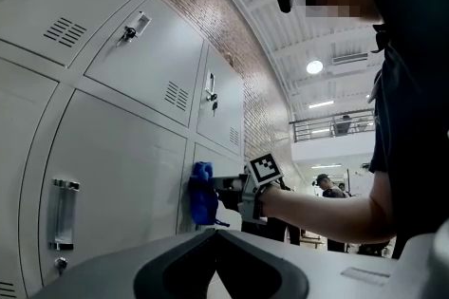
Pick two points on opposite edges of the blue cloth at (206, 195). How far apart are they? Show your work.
Real span: about 6.9 cm
Edges: (190, 200), (216, 192)
Span in pixels = sqrt((216 - 190)^2 + (200 - 192)^2) = 27 px
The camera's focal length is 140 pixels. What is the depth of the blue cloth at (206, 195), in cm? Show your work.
Distance from the camera = focal length * real span / span in pixels = 140 * 6.9 / 27 = 35.8 cm
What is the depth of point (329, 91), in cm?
425.8
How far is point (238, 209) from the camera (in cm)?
32.2
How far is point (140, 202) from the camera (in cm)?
24.6
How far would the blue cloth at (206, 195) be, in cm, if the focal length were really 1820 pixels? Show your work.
Distance from the camera = focal length * real span / span in pixels = 1820 * 6.9 / 27 = 465.1 cm
